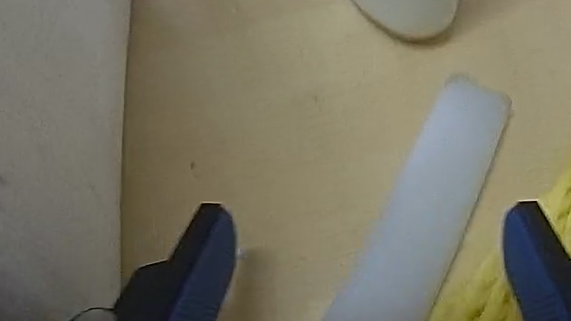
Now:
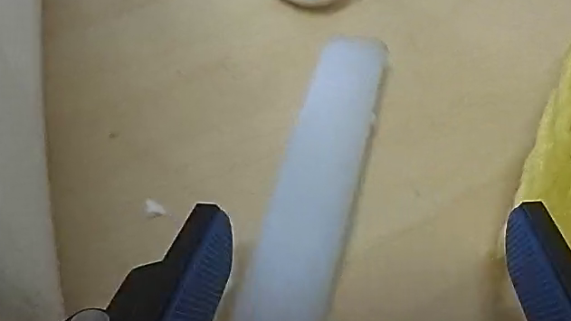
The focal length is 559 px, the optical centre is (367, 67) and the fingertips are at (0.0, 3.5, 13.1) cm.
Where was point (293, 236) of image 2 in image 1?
[375, 288]
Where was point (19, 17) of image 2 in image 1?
[99, 38]
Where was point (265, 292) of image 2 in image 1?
out of view
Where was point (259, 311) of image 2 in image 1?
out of view
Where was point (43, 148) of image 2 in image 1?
[118, 175]
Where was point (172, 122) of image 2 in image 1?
[256, 157]
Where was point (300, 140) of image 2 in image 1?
[391, 187]
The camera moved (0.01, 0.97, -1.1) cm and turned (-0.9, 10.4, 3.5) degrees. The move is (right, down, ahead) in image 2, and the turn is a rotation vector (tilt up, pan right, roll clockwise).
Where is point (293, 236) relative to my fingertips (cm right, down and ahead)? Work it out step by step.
Match in image 1: (375, 288)
Lens distortion: too large to triangulate
Depth by eye ≈ 13.6 cm
Right of the camera ≈ -1.9 cm
Down from the camera ≈ 4.3 cm
From the fingertips = (right, down, depth) - fingertips = (-1.9, 4.3, 13.6) - (0.0, 3.5, 13.1) = (-1.9, 0.8, 0.5) cm
Between the fingers? yes
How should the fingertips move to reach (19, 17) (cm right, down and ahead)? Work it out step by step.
Match in image 1: (99, 38)
Lens distortion: too large to triangulate
Depth by eye ≈ 14.5 cm
Right of the camera ≈ -10.5 cm
Down from the camera ≈ -1.5 cm
From the fingertips = (right, down, depth) - fingertips = (-10.5, -1.5, 14.5) - (0.0, 3.5, 13.1) = (-10.5, -5.0, 1.4) cm
Between the fingers? no
